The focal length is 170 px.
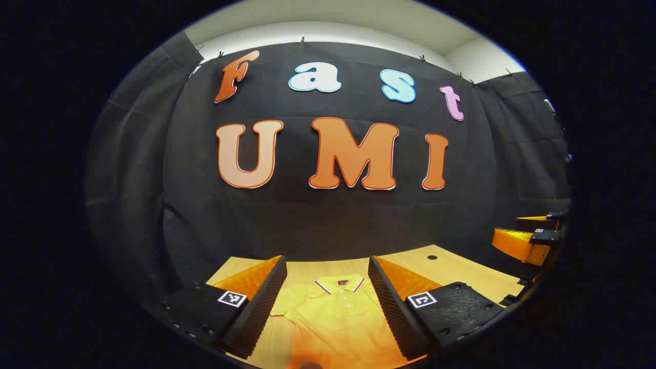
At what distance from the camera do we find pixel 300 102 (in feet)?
2.048

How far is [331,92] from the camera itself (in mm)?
632

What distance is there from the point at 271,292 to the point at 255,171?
621mm

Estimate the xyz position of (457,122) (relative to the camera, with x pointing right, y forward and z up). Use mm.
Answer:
(777, 675, 447)

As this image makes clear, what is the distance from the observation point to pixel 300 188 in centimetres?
65.6

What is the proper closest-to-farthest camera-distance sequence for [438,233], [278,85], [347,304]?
[347,304]
[278,85]
[438,233]

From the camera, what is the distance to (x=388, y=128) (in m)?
0.648

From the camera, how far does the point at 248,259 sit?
0.639 meters

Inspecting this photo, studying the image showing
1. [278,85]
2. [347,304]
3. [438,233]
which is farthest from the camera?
[438,233]

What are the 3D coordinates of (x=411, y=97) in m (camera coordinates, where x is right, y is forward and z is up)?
(0.439, 0.651, 0.539)

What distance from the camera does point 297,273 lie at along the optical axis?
0.567 meters

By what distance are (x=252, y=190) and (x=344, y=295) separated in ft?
1.906

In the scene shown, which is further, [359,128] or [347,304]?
[359,128]

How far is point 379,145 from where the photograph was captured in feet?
2.123

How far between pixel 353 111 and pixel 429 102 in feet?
1.583

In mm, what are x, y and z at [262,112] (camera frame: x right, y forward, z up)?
(-289, 617, 380)

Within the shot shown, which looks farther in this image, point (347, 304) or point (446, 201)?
point (446, 201)

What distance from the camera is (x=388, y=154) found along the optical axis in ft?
2.134

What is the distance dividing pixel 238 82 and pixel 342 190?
84.1 cm

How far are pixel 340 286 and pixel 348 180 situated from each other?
0.461m

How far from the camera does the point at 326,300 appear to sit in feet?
1.298

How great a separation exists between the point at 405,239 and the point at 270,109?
92.5 centimetres
